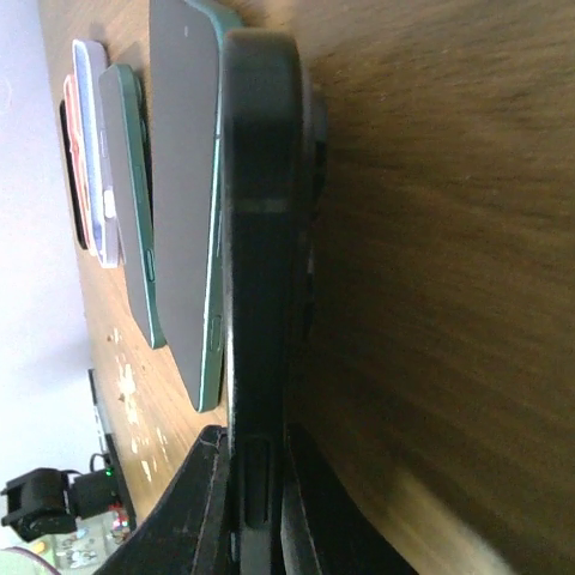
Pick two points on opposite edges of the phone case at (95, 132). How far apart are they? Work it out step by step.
Real size ≈ 14.6 cm
Edges: (88, 41), (106, 267)
Size in pixels = √((106 − 88)² + (267 − 41)²) = 227 px
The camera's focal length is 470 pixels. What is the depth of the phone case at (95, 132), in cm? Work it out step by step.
Depth = focal length × real size / size in pixels = 470 × 14.6 / 227 = 30.2 cm
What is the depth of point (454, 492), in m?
0.078
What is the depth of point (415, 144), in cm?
7.3
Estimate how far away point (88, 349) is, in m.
0.948
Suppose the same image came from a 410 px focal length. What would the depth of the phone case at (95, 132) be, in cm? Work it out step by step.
Depth = focal length × real size / size in pixels = 410 × 14.6 / 227 = 26.4 cm
